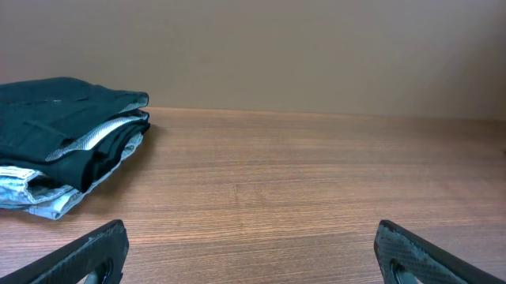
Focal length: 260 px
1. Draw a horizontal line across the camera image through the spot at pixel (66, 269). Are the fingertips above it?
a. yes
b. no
a.
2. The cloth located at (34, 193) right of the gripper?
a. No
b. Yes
a.
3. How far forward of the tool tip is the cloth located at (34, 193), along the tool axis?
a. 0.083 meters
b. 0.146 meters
b.
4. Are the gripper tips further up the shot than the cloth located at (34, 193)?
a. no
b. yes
a.
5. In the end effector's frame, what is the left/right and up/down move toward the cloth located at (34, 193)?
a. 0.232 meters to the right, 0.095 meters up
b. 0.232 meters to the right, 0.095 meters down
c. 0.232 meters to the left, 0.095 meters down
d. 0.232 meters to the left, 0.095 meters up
c.
